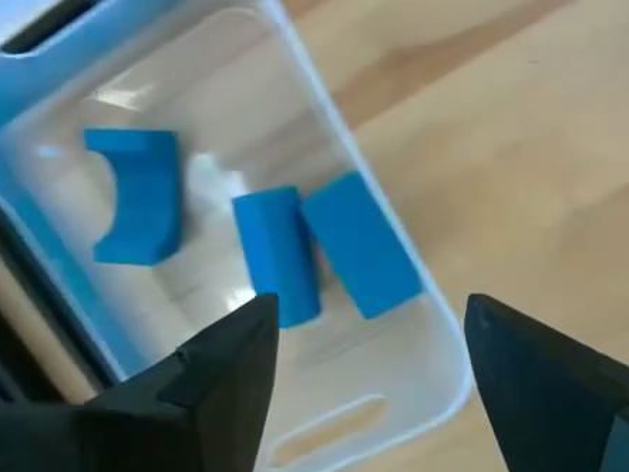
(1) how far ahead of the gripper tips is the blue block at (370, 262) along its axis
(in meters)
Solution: Something like 0.091 meters.
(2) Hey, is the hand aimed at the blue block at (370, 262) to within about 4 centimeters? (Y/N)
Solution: Y
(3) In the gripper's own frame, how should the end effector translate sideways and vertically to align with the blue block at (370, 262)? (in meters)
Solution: Move 0.004 meters to the right and 0.024 meters down.
